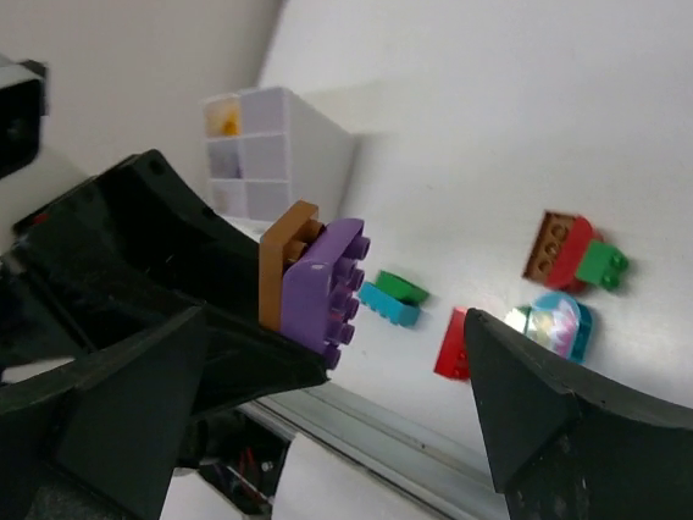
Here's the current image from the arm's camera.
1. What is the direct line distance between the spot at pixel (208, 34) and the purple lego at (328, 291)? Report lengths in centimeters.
They're about 80.6 cm apart.
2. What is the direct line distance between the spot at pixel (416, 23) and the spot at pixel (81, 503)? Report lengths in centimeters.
They're about 63.9 cm apart.
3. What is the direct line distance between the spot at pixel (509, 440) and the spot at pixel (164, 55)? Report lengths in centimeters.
They're about 84.7 cm apart.
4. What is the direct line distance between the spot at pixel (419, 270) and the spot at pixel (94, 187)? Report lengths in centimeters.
They're about 35.3 cm apart.
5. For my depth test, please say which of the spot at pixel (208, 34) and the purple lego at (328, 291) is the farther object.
The spot at pixel (208, 34), it's more distant.
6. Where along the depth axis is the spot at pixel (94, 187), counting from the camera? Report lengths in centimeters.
It's roughly 20.9 cm from the lens.
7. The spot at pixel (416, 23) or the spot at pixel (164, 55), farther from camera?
The spot at pixel (164, 55), by depth.
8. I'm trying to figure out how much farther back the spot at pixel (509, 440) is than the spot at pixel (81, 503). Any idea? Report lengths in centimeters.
Around 2.1 cm, I think.
